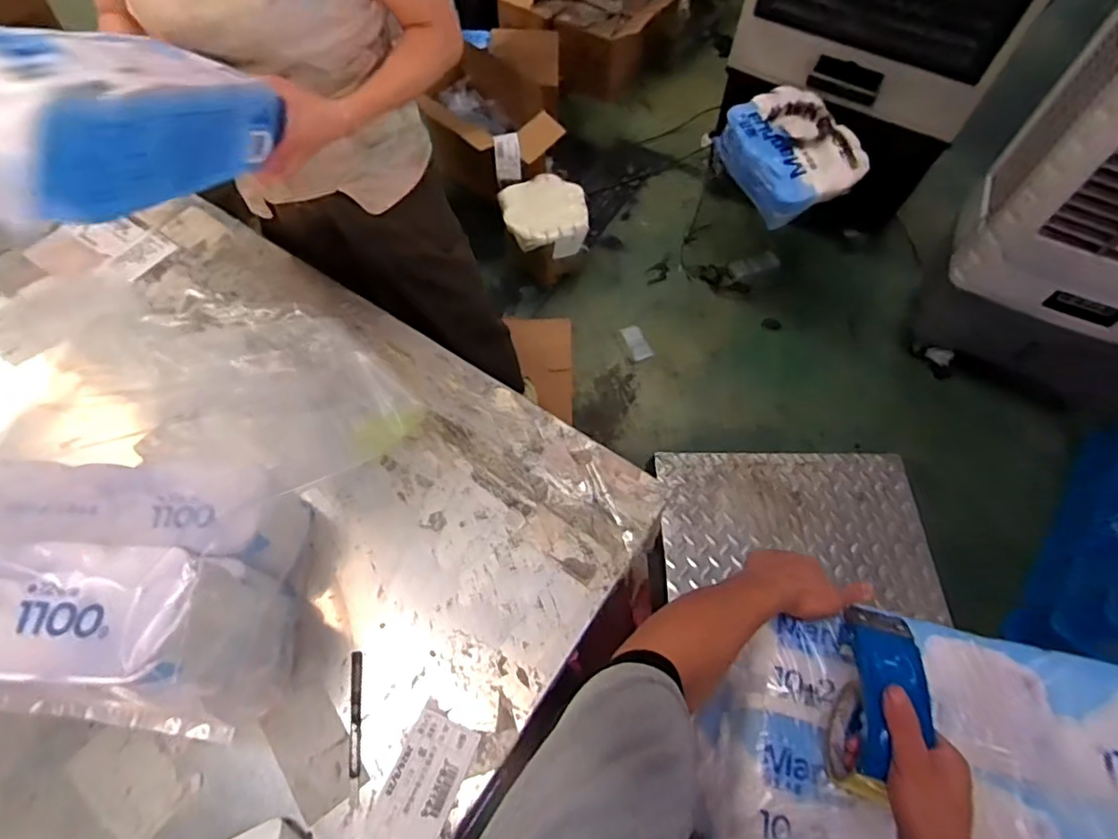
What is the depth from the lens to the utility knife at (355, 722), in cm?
66.9
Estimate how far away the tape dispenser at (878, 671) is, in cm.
54.3
